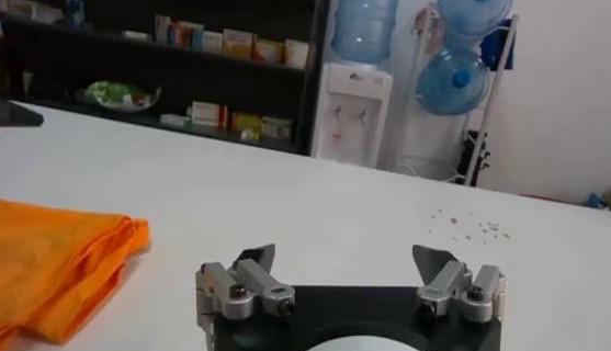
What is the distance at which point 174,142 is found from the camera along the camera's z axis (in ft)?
2.103

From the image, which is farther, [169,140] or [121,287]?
[169,140]

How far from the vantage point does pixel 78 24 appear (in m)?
1.789

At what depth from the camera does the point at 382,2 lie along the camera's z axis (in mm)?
1421

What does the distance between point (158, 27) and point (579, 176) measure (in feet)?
7.739

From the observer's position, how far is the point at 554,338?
0.304m

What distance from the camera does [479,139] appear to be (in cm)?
153.2

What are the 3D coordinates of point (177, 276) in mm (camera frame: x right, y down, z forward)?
(-113, 89, 326)

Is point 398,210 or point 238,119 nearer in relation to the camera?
point 398,210

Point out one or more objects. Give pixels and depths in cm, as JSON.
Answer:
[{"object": "shirt", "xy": [38, 265], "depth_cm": 27.5}]

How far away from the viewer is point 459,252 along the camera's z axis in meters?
0.416

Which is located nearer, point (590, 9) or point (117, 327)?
point (117, 327)

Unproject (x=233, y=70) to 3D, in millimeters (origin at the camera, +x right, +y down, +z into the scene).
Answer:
(-378, -552, 1905)

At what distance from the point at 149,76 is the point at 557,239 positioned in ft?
6.671

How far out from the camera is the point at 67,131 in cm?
62.4

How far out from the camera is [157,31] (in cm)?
186.8

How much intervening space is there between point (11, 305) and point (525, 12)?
6.617 feet

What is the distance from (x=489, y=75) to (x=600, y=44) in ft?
2.194
